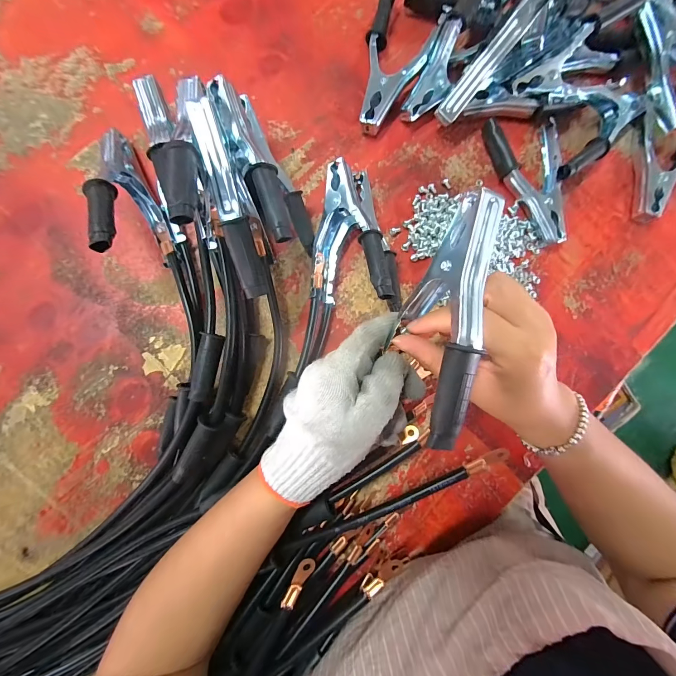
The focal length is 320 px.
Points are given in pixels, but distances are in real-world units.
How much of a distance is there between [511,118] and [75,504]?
61.1 centimetres

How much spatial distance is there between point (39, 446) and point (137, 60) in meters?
0.396

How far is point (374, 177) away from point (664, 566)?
0.412m

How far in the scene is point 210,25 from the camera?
0.335 meters

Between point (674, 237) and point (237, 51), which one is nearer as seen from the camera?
point (237, 51)

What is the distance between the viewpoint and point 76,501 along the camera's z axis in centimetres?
30.9

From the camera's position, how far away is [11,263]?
309 millimetres

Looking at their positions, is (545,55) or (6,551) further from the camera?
(545,55)

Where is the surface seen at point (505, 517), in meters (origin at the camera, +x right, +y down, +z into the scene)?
(0.183, 0.195, 0.348)

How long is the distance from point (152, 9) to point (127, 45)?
0.045 meters

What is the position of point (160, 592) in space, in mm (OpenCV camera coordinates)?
(-125, 180, 226)

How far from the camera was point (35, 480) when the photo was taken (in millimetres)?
304

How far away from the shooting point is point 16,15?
0.320 metres

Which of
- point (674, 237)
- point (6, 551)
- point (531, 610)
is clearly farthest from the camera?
point (674, 237)

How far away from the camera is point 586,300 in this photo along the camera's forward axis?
36.6 cm

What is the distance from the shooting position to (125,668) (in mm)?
220

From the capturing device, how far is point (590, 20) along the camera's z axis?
32.6cm

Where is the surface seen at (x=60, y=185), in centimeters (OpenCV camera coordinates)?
(-27.4, -15.1, 31.7)

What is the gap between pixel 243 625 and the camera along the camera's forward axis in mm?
277

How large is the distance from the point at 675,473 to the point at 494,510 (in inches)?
55.66

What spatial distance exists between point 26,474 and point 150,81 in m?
0.377

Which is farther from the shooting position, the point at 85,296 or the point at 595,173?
the point at 595,173

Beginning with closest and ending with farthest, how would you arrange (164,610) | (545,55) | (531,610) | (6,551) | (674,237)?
(531,610), (164,610), (6,551), (545,55), (674,237)
